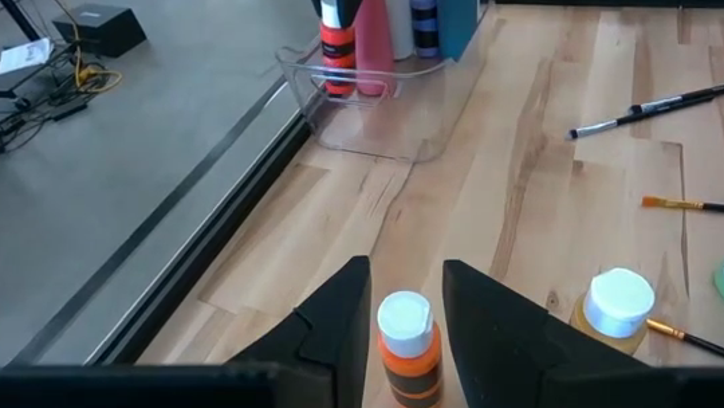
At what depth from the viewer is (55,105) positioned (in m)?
2.510

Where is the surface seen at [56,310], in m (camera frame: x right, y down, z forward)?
(-1.043, 0.365, 1.487)

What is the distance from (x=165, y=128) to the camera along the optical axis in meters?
2.158

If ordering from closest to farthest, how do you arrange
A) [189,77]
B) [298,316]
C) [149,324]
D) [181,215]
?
1. [298,316]
2. [149,324]
3. [181,215]
4. [189,77]

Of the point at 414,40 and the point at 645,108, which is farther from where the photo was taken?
the point at 414,40

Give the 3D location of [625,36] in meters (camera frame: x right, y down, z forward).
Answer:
(0.324, -0.205, 0.522)

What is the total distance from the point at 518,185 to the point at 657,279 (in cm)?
13.0

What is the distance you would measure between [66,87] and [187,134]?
1.138m

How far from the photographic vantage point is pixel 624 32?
1.738ft

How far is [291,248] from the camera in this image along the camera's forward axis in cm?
38.3

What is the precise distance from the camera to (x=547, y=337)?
6.6 centimetres

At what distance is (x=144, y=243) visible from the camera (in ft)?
5.349

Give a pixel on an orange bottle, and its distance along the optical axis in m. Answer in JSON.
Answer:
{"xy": [406, 356], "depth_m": 0.218}

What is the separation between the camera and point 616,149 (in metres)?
0.398

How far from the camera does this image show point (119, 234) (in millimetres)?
1689

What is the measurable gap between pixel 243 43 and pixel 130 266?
5.335ft

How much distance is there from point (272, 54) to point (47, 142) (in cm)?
126.8

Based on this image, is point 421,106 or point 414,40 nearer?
point 421,106
